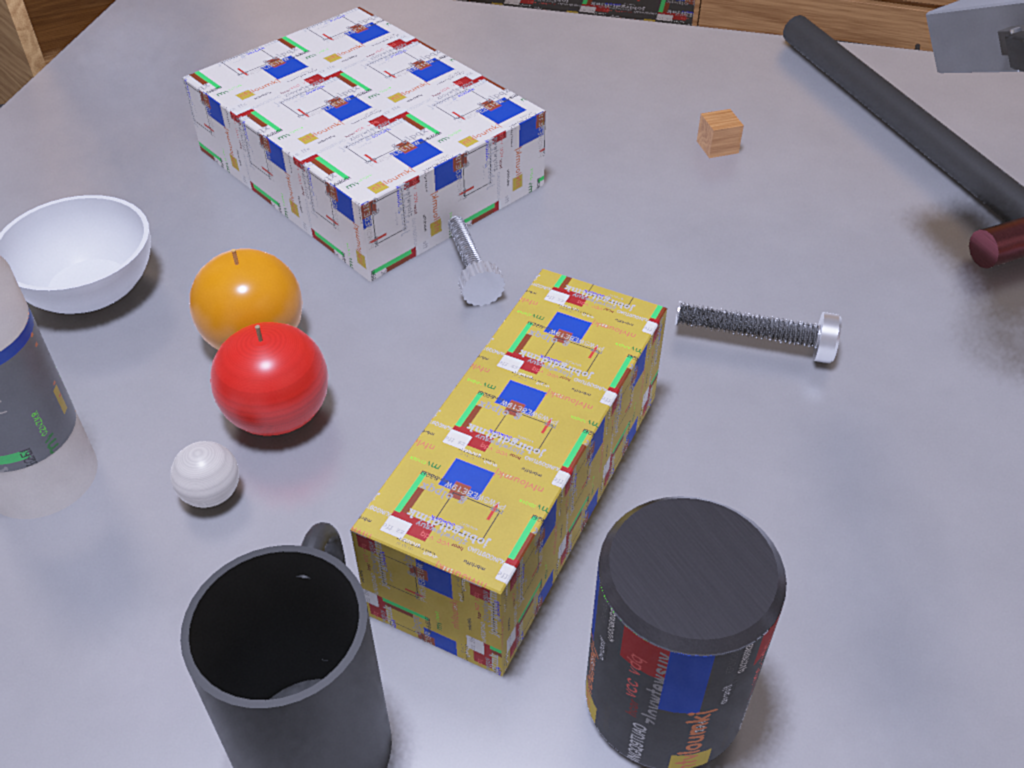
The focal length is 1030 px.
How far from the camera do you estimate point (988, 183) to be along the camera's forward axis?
0.73 metres

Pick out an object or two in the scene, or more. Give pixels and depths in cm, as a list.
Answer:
- bolt [778, 329]: 62.9 cm
- cube [719, 133]: 77.8 cm

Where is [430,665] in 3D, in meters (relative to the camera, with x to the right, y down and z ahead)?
(-0.039, 0.136, 0.495)

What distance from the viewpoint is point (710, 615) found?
389mm

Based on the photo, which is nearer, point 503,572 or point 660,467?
point 503,572

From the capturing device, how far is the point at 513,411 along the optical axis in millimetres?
510

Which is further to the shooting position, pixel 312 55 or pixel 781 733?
pixel 312 55

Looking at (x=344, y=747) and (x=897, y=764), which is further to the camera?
(x=897, y=764)

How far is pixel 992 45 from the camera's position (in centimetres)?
53.3

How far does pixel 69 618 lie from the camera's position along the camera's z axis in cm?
51.3

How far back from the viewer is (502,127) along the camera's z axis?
70.6 centimetres

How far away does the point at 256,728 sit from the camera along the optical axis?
0.38 m

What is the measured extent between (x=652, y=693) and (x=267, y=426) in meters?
0.27

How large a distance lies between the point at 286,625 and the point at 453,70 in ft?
1.51

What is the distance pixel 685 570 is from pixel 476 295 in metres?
0.31

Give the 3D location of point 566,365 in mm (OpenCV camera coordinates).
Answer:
(28, -10, 532)

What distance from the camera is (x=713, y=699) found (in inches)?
16.13

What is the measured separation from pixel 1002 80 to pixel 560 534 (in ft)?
2.07
